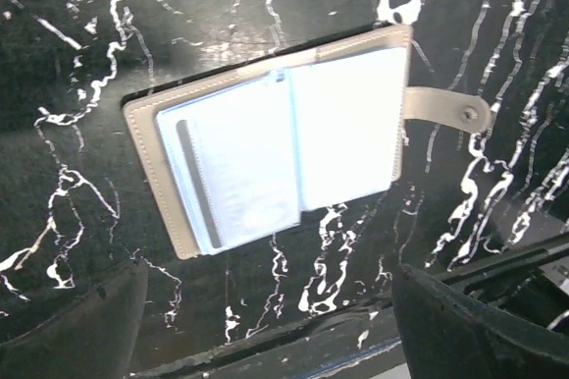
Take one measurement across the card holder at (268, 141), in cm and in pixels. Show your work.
Real size ≈ 17.5 cm
Opposite edges: (150, 185), (427, 88)
Size in pixels = √((427 − 150)² + (185 − 88)²) = 293 px
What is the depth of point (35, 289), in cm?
23.5
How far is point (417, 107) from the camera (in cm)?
26.6
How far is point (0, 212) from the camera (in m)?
0.201
